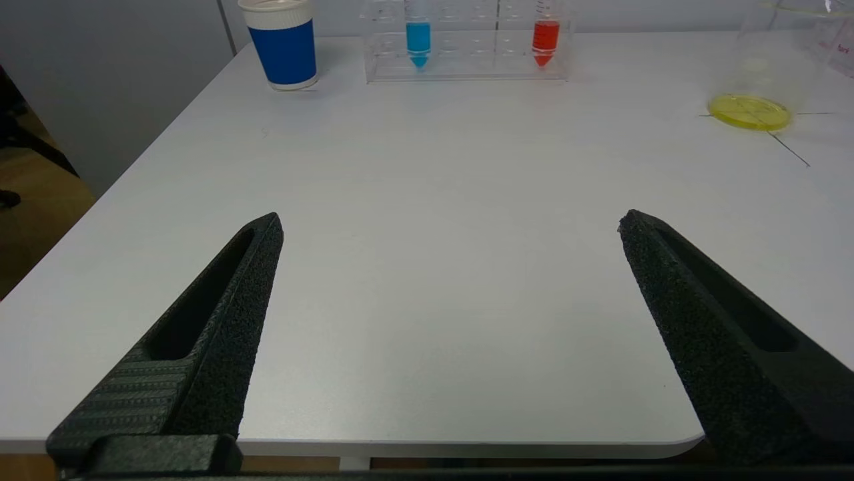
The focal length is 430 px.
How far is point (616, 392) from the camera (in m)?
0.228
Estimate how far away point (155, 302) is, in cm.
28.4
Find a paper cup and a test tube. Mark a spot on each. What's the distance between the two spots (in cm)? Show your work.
Paper cup: at (280, 24), depth ≈ 46.6 cm
Test tube: at (416, 39), depth ≈ 50.7 cm
Offset in the image plane ≈ 14.8 cm
Depth offset = 50.7 - 46.6 = 4.1 cm
Straight-line distance = sqrt(offset in the image plane^2 + depth offset^2) = sqrt(14.8^2 + 4.1^2) = 15.4 cm
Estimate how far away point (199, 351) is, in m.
0.074
